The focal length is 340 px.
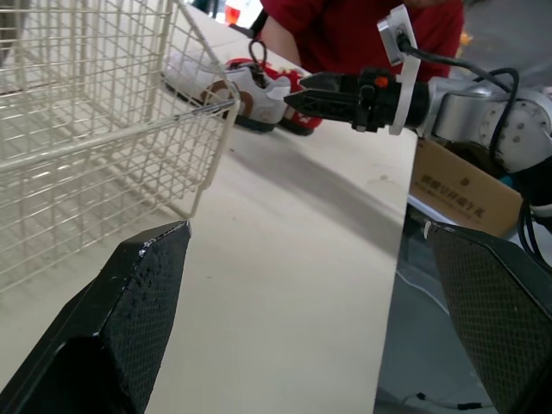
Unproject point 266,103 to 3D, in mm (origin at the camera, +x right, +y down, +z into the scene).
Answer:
(-13, -110, 364)

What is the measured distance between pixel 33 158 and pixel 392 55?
31.6cm

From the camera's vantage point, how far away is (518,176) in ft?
1.042

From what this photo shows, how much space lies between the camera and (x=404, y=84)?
31.9 cm

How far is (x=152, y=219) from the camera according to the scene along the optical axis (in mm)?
228

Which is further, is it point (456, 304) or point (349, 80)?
point (349, 80)

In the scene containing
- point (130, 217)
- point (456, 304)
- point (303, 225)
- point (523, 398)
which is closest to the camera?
point (523, 398)

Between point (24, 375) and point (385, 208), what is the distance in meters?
0.378

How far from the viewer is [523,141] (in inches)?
11.66

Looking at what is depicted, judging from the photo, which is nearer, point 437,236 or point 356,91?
point 437,236

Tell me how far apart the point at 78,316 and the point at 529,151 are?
35.6 centimetres

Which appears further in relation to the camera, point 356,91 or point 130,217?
point 356,91

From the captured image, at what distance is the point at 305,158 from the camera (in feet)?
1.309

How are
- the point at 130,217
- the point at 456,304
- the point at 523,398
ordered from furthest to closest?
the point at 130,217
the point at 456,304
the point at 523,398

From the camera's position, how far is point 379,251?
0.327 m

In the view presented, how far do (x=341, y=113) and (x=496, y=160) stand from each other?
154 mm

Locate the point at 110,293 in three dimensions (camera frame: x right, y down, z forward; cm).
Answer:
(-3.0, 1.6, 6.1)

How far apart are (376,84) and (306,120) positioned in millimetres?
121

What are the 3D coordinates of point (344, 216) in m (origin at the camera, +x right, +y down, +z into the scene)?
(0.066, 0.010, 0.345)

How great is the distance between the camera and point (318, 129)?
1.598 ft

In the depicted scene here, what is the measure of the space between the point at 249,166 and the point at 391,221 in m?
0.165

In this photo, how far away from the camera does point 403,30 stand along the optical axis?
1.005ft

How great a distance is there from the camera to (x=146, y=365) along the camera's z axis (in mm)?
70
